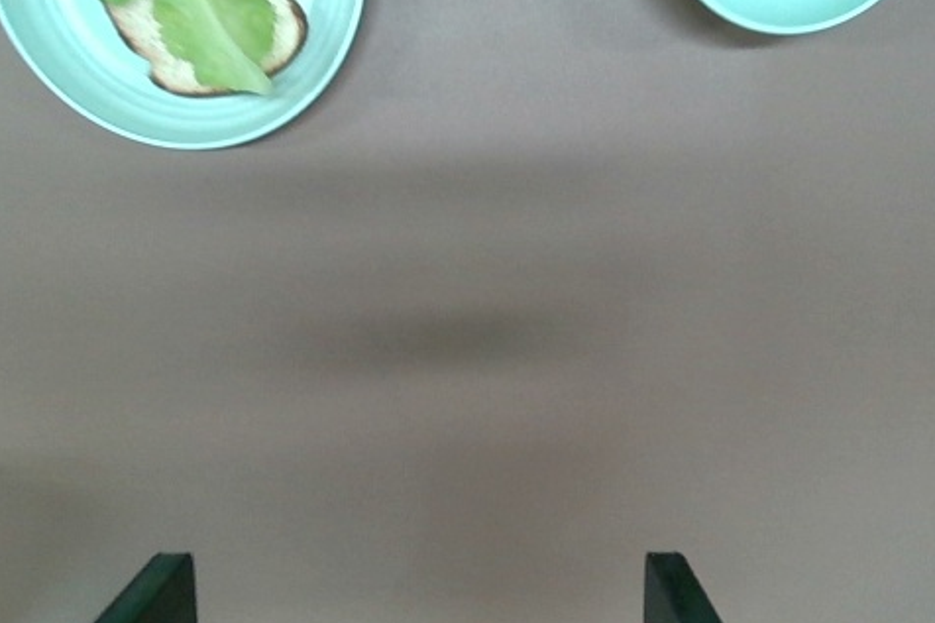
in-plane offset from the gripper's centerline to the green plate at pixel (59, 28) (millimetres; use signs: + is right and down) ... (-215, -178)
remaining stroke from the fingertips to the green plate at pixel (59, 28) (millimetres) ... 266
